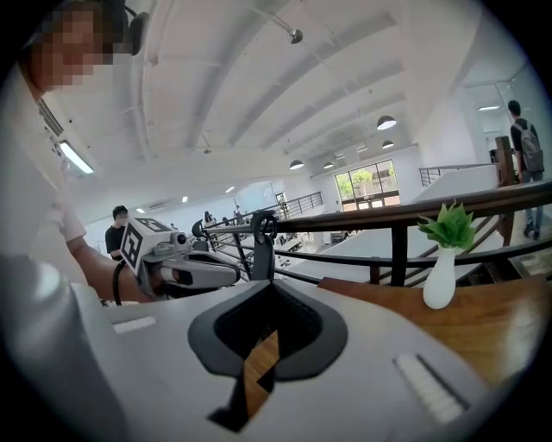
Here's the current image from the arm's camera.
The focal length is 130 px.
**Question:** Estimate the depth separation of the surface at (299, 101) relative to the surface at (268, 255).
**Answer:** 2.35 metres

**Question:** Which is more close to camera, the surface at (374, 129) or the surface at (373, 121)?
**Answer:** the surface at (373, 121)

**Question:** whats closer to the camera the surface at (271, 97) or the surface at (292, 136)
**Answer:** the surface at (271, 97)

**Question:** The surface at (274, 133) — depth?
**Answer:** 4.33 metres

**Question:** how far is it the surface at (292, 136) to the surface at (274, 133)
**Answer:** 0.74 metres

